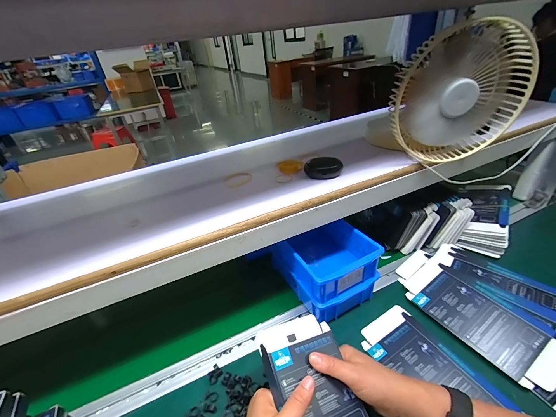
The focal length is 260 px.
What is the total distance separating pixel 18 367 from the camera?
580 millimetres

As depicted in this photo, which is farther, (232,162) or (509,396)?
(232,162)

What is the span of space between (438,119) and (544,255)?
69.2cm

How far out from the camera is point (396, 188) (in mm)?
484

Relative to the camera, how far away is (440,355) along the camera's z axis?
408mm

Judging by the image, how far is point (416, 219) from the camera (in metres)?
0.551

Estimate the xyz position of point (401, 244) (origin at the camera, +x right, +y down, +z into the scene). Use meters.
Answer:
(0.274, 0.080, 0.584)

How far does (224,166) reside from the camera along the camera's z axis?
702 mm

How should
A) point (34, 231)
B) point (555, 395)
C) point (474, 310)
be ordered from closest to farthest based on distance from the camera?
point (555, 395), point (474, 310), point (34, 231)

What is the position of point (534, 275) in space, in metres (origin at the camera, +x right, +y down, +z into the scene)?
(0.831, 0.217, 0.855)

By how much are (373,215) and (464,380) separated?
1.161ft

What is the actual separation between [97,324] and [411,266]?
785 mm

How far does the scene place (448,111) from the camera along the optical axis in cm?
40.2

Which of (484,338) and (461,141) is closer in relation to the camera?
(484,338)

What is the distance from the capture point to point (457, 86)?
38.4 centimetres

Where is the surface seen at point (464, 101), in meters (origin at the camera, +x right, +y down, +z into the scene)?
(0.277, -0.158, 0.391)

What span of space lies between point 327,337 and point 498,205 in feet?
1.791

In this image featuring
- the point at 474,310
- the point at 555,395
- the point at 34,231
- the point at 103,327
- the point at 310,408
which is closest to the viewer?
the point at 310,408

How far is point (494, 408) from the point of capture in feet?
0.985

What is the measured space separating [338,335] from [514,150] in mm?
521

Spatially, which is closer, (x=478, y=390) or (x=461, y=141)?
(x=478, y=390)

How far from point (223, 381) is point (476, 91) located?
571mm

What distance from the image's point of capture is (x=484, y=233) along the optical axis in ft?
1.852
